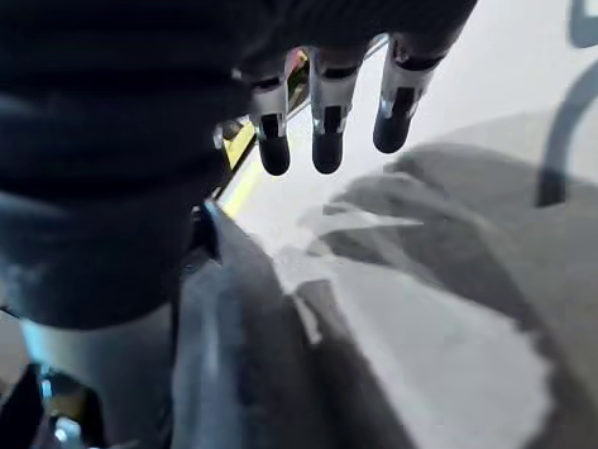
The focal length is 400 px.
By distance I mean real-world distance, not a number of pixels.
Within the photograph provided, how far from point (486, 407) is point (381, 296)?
63mm

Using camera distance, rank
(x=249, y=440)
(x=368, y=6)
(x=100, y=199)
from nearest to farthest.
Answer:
(x=100, y=199) < (x=368, y=6) < (x=249, y=440)

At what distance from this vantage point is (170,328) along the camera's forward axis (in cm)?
7.3

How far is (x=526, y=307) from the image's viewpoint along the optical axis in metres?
0.108

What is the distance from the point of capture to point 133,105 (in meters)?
0.047

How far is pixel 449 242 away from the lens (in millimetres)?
151

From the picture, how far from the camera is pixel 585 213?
122 millimetres

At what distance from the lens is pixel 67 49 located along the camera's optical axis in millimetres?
44

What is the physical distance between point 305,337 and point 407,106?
0.095 m

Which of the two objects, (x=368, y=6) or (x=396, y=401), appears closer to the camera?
(x=368, y=6)

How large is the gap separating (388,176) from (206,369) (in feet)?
0.433

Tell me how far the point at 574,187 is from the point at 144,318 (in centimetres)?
13.2

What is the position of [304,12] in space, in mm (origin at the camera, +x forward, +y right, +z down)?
(71, 1, -35)

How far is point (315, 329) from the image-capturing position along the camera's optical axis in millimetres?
162

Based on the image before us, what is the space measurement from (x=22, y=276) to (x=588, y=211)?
0.463 feet

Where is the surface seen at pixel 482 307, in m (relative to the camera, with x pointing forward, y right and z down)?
(0.118, 0.053, 0.024)

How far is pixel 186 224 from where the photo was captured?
6.3cm

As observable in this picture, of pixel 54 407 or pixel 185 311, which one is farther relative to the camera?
pixel 185 311

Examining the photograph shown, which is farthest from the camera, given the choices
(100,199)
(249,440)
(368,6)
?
(249,440)

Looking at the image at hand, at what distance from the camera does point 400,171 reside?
0.204m

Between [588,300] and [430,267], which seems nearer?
[588,300]

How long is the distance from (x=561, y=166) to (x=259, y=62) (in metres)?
0.103

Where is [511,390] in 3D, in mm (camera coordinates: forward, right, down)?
(95, 50, 39)
